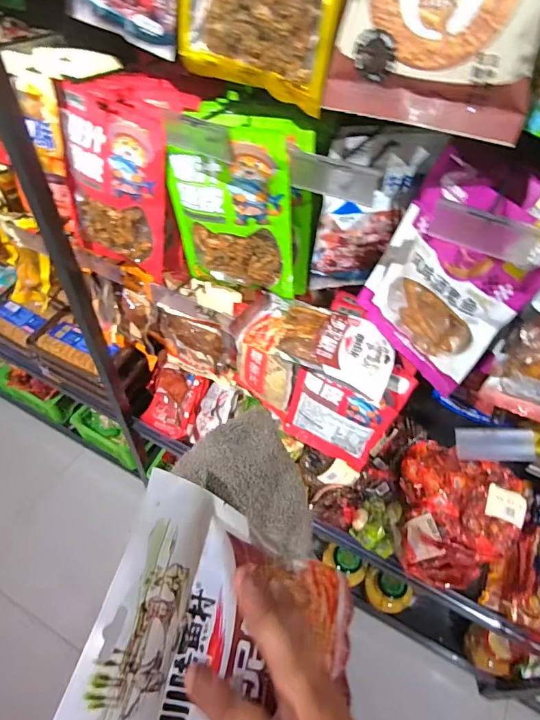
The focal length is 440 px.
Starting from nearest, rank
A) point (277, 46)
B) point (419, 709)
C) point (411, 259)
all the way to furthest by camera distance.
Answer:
point (277, 46)
point (411, 259)
point (419, 709)

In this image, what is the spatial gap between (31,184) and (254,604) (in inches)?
26.09

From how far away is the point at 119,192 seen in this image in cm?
67.6

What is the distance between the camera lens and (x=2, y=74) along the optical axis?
1.795 ft

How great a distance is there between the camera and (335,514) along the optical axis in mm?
1021

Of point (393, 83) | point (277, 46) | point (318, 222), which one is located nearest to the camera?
point (393, 83)

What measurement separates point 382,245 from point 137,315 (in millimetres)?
523

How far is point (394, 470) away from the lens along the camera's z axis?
1105 mm

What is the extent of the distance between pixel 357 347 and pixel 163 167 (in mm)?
391

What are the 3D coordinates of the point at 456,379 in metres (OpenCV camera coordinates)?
(0.273, 0.029, 0.640)

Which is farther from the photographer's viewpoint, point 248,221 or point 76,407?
point 76,407

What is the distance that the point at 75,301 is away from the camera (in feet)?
2.753

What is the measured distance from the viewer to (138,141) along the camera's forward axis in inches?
24.32

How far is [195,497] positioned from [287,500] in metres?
0.094

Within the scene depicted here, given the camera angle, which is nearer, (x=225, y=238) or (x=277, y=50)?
(x=277, y=50)

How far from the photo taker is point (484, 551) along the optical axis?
3.225ft

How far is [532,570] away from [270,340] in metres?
0.777

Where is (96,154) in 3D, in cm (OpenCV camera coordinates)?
(-25.5, -30.3, 65.4)

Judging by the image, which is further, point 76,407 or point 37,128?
point 76,407

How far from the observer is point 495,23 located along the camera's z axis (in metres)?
0.359

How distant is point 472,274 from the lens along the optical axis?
0.549 meters

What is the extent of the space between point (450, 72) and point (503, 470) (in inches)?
38.42

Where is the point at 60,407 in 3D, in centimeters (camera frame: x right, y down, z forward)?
(-76.6, 17.4, 163.2)
